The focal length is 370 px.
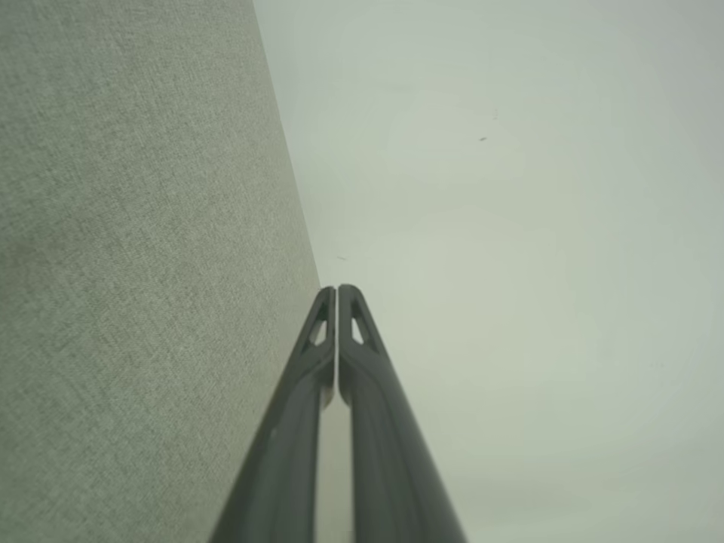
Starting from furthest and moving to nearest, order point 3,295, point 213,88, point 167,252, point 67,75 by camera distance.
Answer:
point 213,88 > point 167,252 > point 67,75 > point 3,295

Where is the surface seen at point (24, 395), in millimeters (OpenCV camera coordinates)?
(-113, 42, 108)

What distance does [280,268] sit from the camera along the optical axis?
333mm

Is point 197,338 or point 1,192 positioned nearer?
point 1,192

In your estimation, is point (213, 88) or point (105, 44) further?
point (213, 88)

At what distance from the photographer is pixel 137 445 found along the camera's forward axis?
5.95 inches

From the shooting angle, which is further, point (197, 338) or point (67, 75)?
point (197, 338)

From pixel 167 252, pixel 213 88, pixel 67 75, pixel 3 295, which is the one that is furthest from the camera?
pixel 213 88

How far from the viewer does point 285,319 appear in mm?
329

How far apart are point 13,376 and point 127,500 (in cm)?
7.8

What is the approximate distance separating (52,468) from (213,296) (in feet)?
0.388

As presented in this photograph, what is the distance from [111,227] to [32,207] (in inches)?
1.31

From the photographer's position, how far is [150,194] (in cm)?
17.1

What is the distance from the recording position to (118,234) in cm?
15.0

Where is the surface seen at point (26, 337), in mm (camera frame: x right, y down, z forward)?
(-113, 22, 110)

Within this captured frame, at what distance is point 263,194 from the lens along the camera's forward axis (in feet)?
1.037

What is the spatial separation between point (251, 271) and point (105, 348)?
0.136m

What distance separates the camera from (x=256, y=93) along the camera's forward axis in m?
0.333

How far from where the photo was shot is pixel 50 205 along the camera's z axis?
0.399 ft

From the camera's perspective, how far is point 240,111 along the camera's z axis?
290mm

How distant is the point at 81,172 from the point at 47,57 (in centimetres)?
4.2

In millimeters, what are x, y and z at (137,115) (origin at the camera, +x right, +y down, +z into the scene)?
(-108, -76, 168)

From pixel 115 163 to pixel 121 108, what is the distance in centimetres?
2.8
